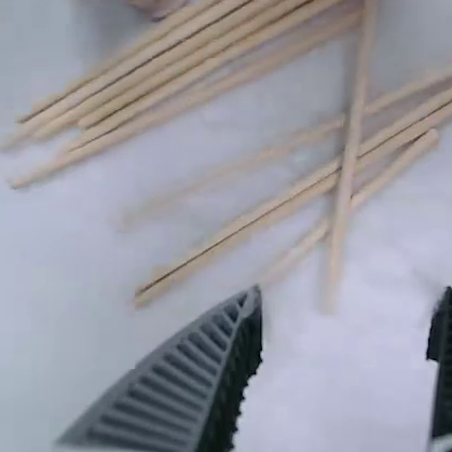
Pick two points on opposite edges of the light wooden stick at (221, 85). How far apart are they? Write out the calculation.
Real span ≈ 19.5 cm
Endpoints: (18, 187), (360, 16)
Span in the image = √((360 − 18)² + (187 − 16)²) = 382 px
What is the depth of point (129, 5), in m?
0.228
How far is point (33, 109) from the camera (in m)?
0.249
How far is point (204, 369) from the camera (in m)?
0.099
